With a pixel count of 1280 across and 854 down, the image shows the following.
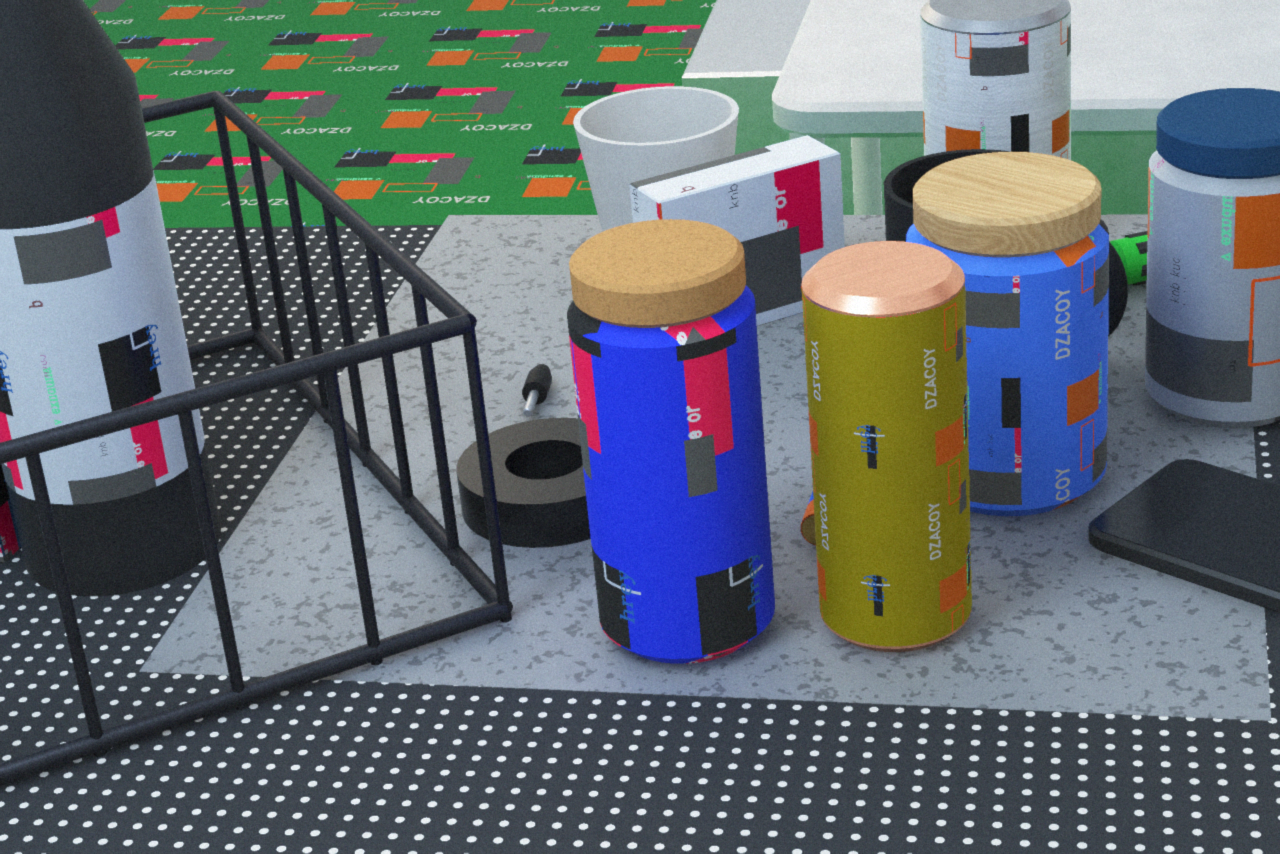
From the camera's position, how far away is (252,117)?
3.345m

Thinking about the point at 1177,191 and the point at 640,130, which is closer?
the point at 1177,191

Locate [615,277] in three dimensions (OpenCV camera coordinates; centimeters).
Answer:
(-0.8, -4.8, 75.6)

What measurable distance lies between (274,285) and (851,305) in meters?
0.350

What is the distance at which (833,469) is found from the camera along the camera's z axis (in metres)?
0.784

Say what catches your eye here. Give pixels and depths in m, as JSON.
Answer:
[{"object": "plug", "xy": [536, 387], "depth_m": 0.998}]

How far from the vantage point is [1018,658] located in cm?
80.2

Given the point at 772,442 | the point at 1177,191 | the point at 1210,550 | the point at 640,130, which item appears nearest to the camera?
the point at 1210,550

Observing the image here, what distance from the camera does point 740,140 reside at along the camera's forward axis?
8.526ft

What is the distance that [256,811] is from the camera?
2.497ft

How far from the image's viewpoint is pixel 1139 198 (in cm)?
255.3

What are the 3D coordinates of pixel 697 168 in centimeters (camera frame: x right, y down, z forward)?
(2.5, -11.3, 103.3)

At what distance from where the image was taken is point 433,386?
853 millimetres

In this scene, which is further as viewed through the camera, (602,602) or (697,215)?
(697,215)

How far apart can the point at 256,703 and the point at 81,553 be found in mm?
111

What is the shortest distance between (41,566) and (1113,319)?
0.432m

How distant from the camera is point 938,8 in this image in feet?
3.414

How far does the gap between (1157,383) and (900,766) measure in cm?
25.7
